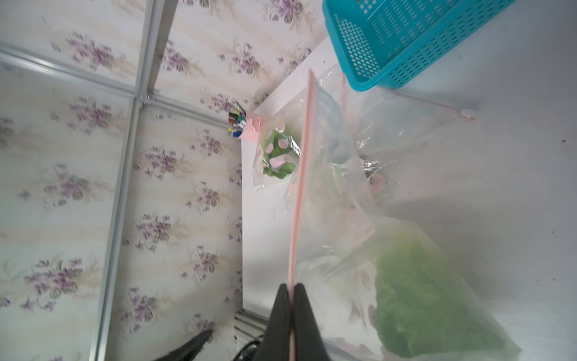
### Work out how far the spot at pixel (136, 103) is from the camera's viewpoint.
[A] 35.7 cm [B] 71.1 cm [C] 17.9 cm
B

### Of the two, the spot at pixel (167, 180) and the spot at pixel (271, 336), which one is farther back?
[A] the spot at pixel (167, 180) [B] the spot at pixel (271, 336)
A

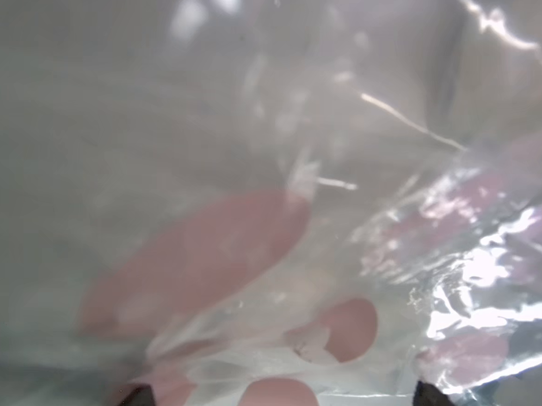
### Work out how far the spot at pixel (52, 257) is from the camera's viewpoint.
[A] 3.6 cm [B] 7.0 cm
B

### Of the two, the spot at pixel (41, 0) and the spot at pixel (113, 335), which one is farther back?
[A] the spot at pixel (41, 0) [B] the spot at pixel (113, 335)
B

